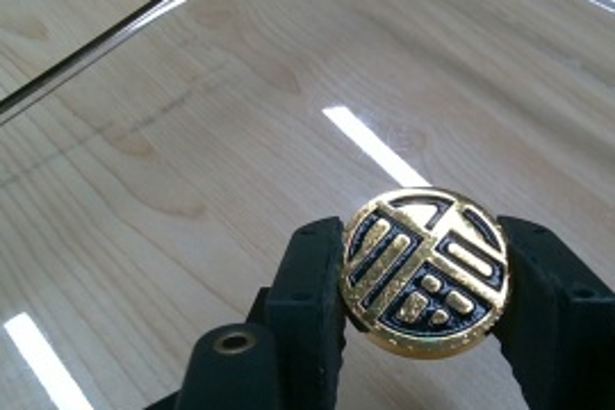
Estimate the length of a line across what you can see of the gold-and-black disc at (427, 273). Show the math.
Real span ≈ 3.2 cm
Edge pixels: (427, 187), (427, 358)
Span in pixels = 358 − 187 = 171 px
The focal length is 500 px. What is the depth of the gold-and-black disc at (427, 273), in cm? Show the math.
Distance = focal length × real span ÷ span in pixels = 500 × 3.2 ÷ 171 = 9.4 cm
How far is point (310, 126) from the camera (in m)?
0.182
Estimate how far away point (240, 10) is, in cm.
21.5
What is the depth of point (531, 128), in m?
0.185
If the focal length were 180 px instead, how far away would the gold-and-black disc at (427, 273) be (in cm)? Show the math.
Distance = focal length × real span ÷ span in pixels = 180 × 3.2 ÷ 171 = 3.4 cm
